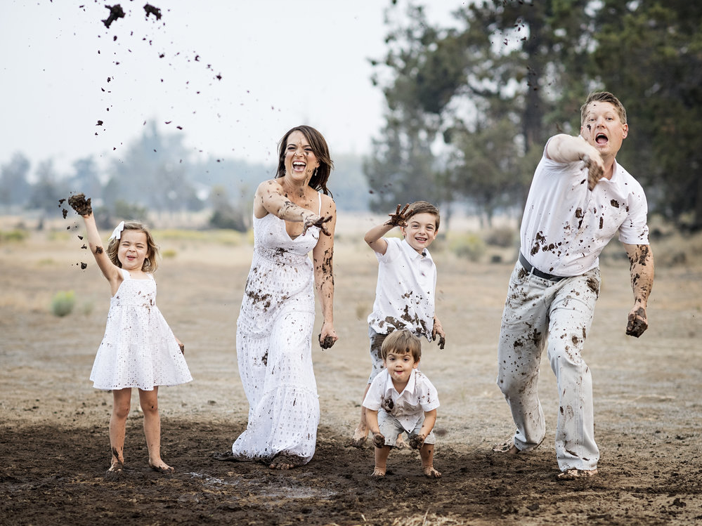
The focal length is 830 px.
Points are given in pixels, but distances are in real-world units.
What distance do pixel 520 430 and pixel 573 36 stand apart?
24.5 metres

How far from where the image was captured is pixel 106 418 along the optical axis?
726cm

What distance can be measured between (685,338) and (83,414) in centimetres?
933

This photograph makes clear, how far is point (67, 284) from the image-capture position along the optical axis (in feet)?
76.5

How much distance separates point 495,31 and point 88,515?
92.7 ft

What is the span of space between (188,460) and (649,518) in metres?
3.04

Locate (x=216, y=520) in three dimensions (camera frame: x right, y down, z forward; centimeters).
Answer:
(-69, 132, 424)

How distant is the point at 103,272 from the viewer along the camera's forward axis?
208 inches

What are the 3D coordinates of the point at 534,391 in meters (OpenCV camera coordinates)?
(1.24, 0.87, 5.56)

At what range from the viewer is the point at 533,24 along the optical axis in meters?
30.6

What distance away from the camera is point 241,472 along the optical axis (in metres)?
5.31

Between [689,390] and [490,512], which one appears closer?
[490,512]

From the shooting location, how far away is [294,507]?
447 cm

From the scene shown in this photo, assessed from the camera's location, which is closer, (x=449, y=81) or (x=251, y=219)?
(x=449, y=81)

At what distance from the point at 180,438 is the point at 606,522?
3.53m

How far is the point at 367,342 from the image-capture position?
1309cm

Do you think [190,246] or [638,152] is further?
[190,246]

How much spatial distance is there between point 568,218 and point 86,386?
6033mm

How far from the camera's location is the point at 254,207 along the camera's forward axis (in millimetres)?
5644

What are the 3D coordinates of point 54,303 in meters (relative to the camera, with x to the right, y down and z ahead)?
(-5.61, 0.77, 15.76)

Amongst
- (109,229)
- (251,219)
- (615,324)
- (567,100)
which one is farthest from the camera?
(251,219)

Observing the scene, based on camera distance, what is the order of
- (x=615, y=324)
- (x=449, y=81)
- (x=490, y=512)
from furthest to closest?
(x=449, y=81), (x=615, y=324), (x=490, y=512)

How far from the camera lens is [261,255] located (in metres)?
5.80
